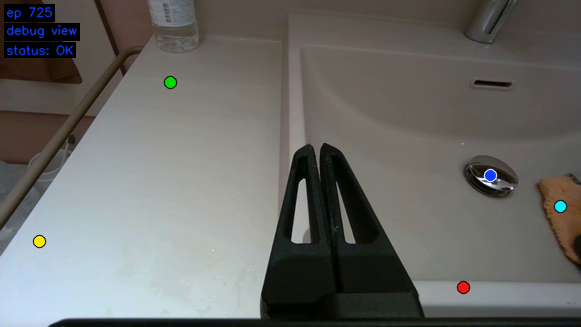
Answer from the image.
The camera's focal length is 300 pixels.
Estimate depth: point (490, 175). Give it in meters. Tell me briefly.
That's 0.414 meters.
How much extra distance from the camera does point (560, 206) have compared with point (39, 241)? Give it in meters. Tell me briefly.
0.145 meters more distance.
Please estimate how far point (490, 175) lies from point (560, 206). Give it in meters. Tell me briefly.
0.091 meters
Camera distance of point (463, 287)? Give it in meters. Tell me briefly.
That's 0.186 meters.
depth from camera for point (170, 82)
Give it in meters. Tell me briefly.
Roughly 0.412 meters.
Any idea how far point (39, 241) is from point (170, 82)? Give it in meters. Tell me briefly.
They're about 0.251 meters apart.
